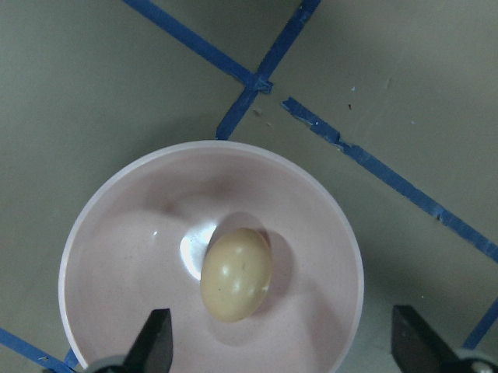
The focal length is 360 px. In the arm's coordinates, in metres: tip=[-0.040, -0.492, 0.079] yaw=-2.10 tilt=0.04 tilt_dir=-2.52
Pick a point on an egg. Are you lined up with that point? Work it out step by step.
Egg: pixel (237, 266)
Going straight down, the gripper lands at: (270, 278)
Offset right in the image ≈ -0.019 m
Offset up in the image ≈ 0.009 m
Image right, in the arm's axes = (cos(yaw), sin(yaw)) = (cos(-2.10), sin(-2.10)) = (-0.505, -0.863)
Image up, in the arm's axes = (-sin(yaw), cos(yaw)) = (0.863, -0.505)
Move = offset right · image right + offset up · image up = -0.019 · (-0.505, -0.863) + 0.009 · (0.863, -0.505) = (0.017, 0.012) m
Target = tip + move = (-0.040, -0.492) + (0.017, 0.012) = (-0.023, -0.480) m
Length of the move = √(0.017² + 0.012²) = 0.021 m
Lined up (within 0.02 m)? 0.021 ≥ 0.02, so no
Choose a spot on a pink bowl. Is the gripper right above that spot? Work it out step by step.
Pink bowl: pixel (142, 233)
Going straight down, the gripper lands at: (270, 278)
Offset right in the image ≈ -0.075 m
Offset up in the image ≈ 0.025 m
Image right, in the arm's axes = (cos(yaw), sin(yaw)) = (cos(-2.10), sin(-2.10)) = (-0.505, -0.863)
Image up, in the arm's axes = (-sin(yaw), cos(yaw)) = (0.863, -0.505)
Move = offset right · image right + offset up · image up = -0.075 · (-0.505, -0.863) + 0.025 · (0.863, -0.505) = (0.059, 0.052) m
Target = tip + move = (-0.040, -0.492) + (0.059, 0.052) = (0.019, -0.440) m
Length of the move = √(0.059² + 0.052²) = 0.079 m
Lined up (within 0.02 m)? 0.079 ≥ 0.02, so no
